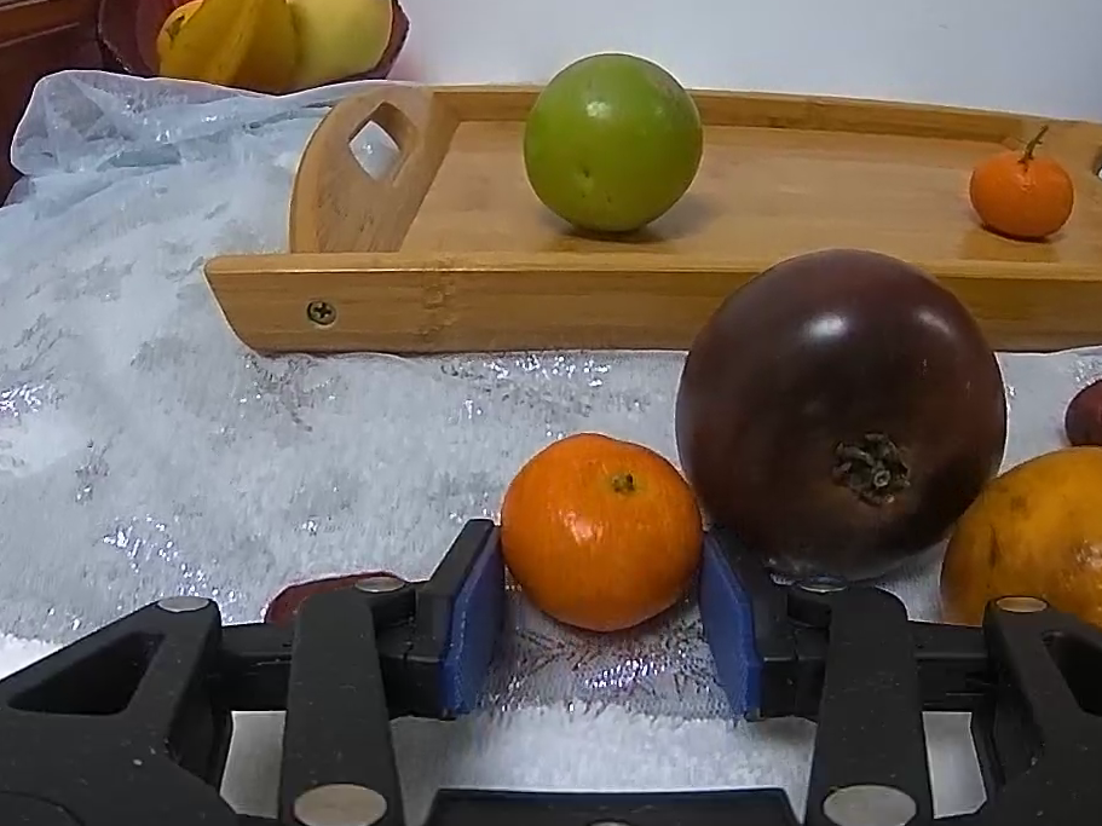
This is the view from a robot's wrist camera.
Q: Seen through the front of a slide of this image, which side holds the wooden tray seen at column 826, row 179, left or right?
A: right
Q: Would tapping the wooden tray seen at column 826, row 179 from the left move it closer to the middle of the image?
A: no
